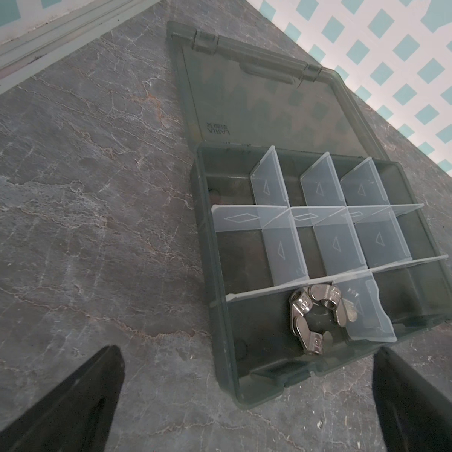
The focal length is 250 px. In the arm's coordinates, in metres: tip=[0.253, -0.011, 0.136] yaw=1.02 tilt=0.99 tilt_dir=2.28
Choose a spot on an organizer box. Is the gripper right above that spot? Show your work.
Organizer box: pixel (245, 387)
Going straight down, the gripper lands at: (173, 357)
Gap right in the image: about 0.049 m
Gap up in the image: about -0.018 m
Image right, in the arm's axes = (cos(yaw), sin(yaw)) = (cos(1.02), sin(1.02)) = (0.523, 0.852)
Image up, in the arm's axes = (-sin(yaw), cos(yaw)) = (-0.852, 0.523)
Move = gap right * image right + gap up * image up = 0.049 * (0.523, 0.852) + (-0.018) * (-0.852, 0.523) = (0.041, 0.032) m
Target = tip + move = (0.253, -0.011) + (0.041, 0.032) = (0.294, 0.021) m
Distance to move = sqrt(0.041^2 + 0.032^2) = 0.052 m
Lined up (within 0.02 m)? 0.052 >= 0.02, so no
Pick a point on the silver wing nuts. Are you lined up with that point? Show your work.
Silver wing nuts: pixel (303, 327)
Going straight down, the gripper lands at: (173, 357)
Gap right in the image: about 0.113 m
Gap up in the image: about 0.022 m
Image right, in the arm's axes = (cos(yaw), sin(yaw)) = (cos(1.02), sin(1.02)) = (0.523, 0.852)
Image up, in the arm's axes = (-sin(yaw), cos(yaw)) = (-0.852, 0.523)
Move = gap right * image right + gap up * image up = 0.113 * (0.523, 0.852) + 0.022 * (-0.852, 0.523) = (0.040, 0.108) m
Target = tip + move = (0.253, -0.011) + (0.040, 0.108) = (0.293, 0.097) m
Distance to move = sqrt(0.040^2 + 0.108^2) = 0.115 m
Lined up (within 0.02 m)? 0.115 >= 0.02, so no
